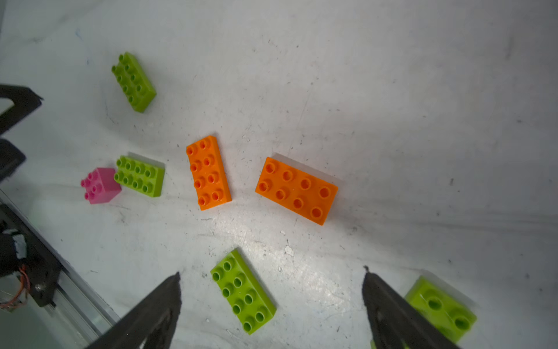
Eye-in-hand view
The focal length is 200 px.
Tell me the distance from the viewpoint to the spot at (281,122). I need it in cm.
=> About 17.8 centimetres
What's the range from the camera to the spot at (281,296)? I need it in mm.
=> About 176 millimetres
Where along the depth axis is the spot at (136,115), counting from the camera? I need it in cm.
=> About 24.0 centimetres
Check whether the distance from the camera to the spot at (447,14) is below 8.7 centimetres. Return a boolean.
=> False
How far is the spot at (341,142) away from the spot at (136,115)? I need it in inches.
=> About 9.5 inches
